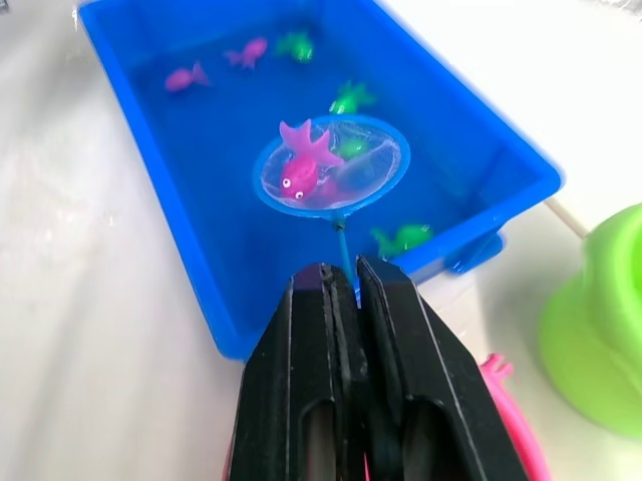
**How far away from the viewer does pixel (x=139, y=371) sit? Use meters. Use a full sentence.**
Pixel (x=139, y=371) is at a depth of 0.244 metres.

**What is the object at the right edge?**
a lime green rounded container

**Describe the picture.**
A black gripper holds a small blue net with a pink toy fish in it over a blue bin containing other pink and green toys, with a lime green container to the right.

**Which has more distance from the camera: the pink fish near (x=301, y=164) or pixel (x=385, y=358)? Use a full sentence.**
Seen from the camera, of pixel (x=385, y=358) and the pink fish near (x=301, y=164) the further one is the pink fish near (x=301, y=164).

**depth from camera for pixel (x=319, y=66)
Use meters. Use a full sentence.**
The scene depth at pixel (x=319, y=66) is 0.336 metres.

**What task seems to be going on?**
The gripper is using a small net to scoop toy sea animals out of a tub.

